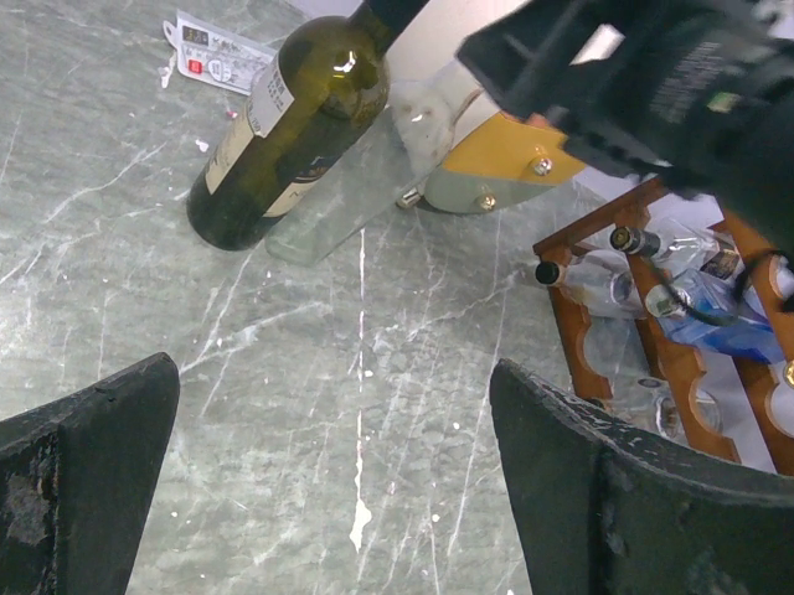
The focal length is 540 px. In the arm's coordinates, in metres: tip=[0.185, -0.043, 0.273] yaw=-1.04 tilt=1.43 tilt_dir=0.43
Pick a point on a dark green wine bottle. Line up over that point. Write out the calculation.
Dark green wine bottle: pixel (318, 99)
Where the gripper would land: (107, 491)
Gap right in the image ~ 0.033 m
Gap up in the image ~ 0.204 m
Image right, in the arm's axes = (cos(yaw), sin(yaw)) = (cos(-1.04), sin(-1.04)) = (0.506, -0.862)
Image up, in the arm's axes = (-sin(yaw), cos(yaw)) = (0.862, 0.506)
Move = gap right * image right + gap up * image up = 0.033 * (0.506, -0.862) + 0.204 * (0.862, 0.506) = (0.193, 0.075) m
Target = tip + move = (0.185, -0.043) + (0.193, 0.075) = (0.378, 0.032) m
Distance to move = sqrt(0.193**2 + 0.075**2) = 0.207 m
Already lined up (within 0.02 m)? 0.207 >= 0.02, so no
